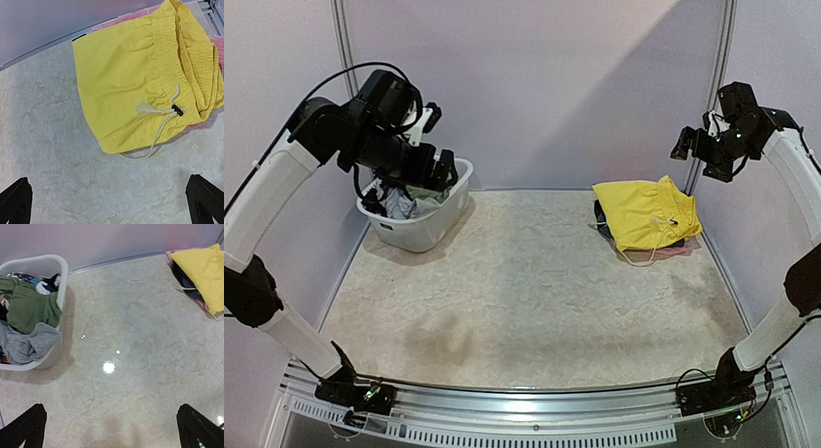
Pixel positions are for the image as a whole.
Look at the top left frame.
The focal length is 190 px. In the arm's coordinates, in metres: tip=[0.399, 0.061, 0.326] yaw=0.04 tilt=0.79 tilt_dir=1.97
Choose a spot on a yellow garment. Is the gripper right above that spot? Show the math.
Yellow garment: pixel (134, 89)
Spot straight below the gripper: (159, 156)
Error right in the picture ≈ -0.031 m
Error up in the picture ≈ 0.130 m
Picture right, in the arm's axes = (cos(yaw), sin(yaw)) = (cos(0.04), sin(0.04)) = (0.999, 0.040)
Picture up, in the arm's axes = (-sin(yaw), cos(yaw)) = (-0.040, 0.999)
Move = error right × picture right + error up × picture up = -0.031 × (0.999, 0.040) + 0.130 × (-0.040, 0.999) = (-0.036, 0.129) m
New position = tip + move = (0.399, 0.061) + (-0.036, 0.129) = (0.363, 0.190) m
Distance to move = √((-0.036)² + 0.129²) = 0.134 m
Lined up (within 0.02 m)? 0.134 ≥ 0.02, so no
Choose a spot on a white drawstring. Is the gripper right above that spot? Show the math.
White drawstring: pixel (158, 131)
Spot straight below the gripper: (159, 156)
Error right in the picture ≈ 0.008 m
Error up in the picture ≈ 0.051 m
Picture right, in the arm's axes = (cos(yaw), sin(yaw)) = (cos(0.04), sin(0.04)) = (0.999, 0.040)
Picture up, in the arm's axes = (-sin(yaw), cos(yaw)) = (-0.040, 0.999)
Move = error right × picture right + error up × picture up = 0.008 × (0.999, 0.040) + 0.051 × (-0.040, 0.999) = (0.006, 0.051) m
New position = tip + move = (0.399, 0.061) + (0.006, 0.051) = (0.405, 0.112) m
Distance to move = √(0.006² + 0.051²) = 0.051 m
Lined up (within 0.02 m)? 0.051 ≥ 0.02, so no
